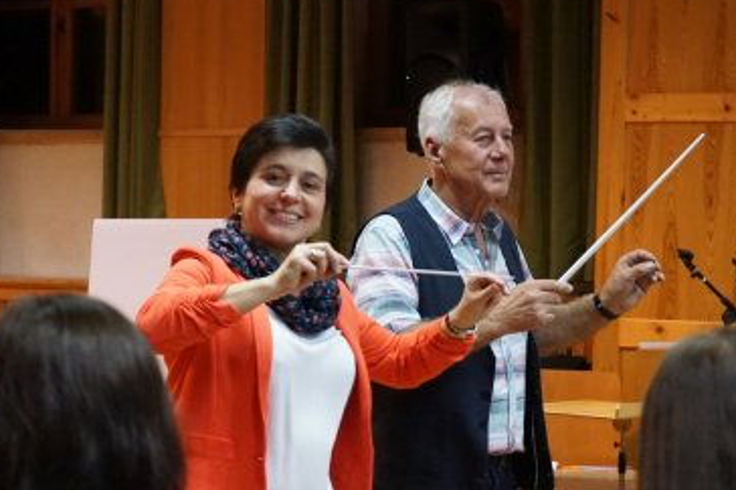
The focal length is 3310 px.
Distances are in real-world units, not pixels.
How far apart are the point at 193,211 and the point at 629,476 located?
436 centimetres

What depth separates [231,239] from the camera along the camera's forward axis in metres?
5.44

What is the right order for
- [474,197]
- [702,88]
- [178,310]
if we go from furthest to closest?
[702,88]
[474,197]
[178,310]

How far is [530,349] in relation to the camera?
6241 mm

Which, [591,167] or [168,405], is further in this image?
[591,167]

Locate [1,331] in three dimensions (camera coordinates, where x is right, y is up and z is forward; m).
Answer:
(-0.34, -0.08, 3.04)

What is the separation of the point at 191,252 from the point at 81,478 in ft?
8.11

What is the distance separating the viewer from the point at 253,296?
502cm

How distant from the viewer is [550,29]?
12.5 metres

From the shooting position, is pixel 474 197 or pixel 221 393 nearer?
pixel 221 393

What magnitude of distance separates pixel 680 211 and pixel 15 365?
8569mm

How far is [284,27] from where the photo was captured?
13.3 m

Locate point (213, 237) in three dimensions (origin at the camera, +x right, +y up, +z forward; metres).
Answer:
(-0.26, 0.01, 5.51)

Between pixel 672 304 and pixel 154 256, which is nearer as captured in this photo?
pixel 154 256

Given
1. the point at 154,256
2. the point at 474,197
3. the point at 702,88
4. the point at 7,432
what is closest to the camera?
the point at 7,432

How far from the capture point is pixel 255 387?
17.0 feet

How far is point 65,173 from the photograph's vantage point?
15.0 metres

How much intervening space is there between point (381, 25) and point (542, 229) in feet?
5.17

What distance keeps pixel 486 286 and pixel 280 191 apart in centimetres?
39

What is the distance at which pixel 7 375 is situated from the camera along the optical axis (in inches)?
117

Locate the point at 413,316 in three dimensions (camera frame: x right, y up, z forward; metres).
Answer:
(0.08, -0.13, 5.91)

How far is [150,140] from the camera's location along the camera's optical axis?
14.1 metres

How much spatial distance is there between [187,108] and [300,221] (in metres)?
8.65
